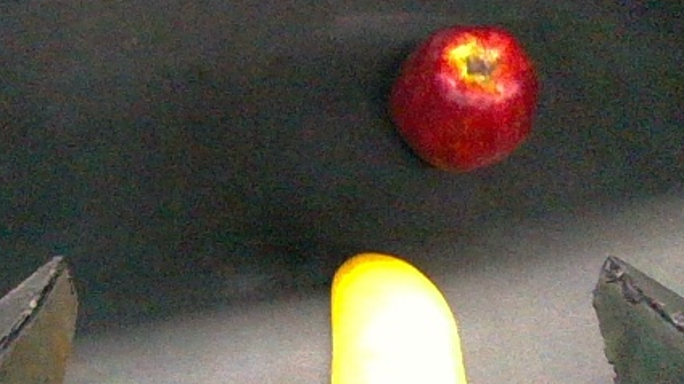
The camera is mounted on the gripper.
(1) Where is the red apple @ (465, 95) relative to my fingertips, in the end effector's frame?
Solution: Right: 8.5 centimeters; down: 6.8 centimeters; forward: 19.8 centimeters
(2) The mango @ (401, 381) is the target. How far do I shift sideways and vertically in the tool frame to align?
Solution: Right: 4.9 centimeters; down: 16.2 centimeters
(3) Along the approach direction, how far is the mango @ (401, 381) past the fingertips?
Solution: 10.9 centimeters
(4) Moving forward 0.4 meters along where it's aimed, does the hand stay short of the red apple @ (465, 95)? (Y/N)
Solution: N
